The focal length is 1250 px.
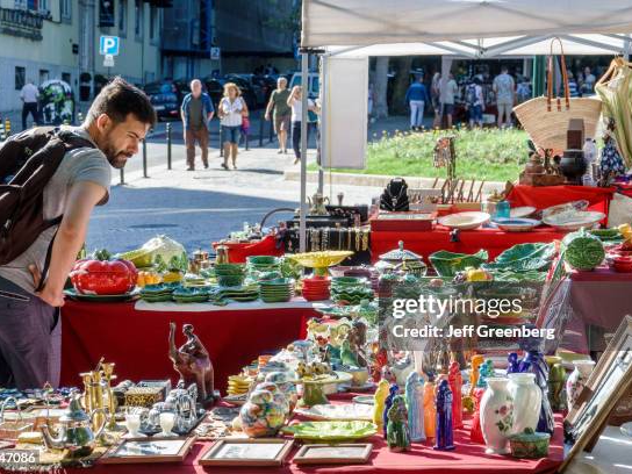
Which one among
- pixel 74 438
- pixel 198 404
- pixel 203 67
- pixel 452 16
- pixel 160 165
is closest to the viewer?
pixel 74 438

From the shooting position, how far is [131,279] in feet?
20.6

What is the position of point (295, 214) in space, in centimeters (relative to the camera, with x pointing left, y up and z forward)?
(16, 18, 995)

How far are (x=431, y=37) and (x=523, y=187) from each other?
251 cm

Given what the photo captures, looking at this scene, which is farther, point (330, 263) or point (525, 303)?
point (330, 263)

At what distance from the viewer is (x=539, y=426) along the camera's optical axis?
3823 millimetres

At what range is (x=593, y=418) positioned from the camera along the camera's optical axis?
3794 mm

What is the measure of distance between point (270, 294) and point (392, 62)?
1512 inches

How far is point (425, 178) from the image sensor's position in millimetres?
18564

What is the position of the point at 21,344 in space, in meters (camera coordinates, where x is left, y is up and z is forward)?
(1.11, -0.40, 4.67)

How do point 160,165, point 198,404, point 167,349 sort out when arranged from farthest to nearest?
point 160,165 → point 167,349 → point 198,404

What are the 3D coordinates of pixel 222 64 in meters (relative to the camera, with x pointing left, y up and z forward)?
(5.05, 9.31, 67.25)

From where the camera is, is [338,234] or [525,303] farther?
[338,234]

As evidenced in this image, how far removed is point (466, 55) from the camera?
38.1 ft

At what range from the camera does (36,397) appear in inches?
173

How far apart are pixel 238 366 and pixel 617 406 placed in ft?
8.12

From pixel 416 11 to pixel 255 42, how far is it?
64321mm

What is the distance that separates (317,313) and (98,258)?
3.97ft

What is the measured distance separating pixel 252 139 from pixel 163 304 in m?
25.7

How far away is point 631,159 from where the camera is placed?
10729 millimetres

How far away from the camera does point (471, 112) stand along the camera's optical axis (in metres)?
34.4

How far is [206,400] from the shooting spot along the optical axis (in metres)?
4.51

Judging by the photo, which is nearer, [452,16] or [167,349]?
[167,349]
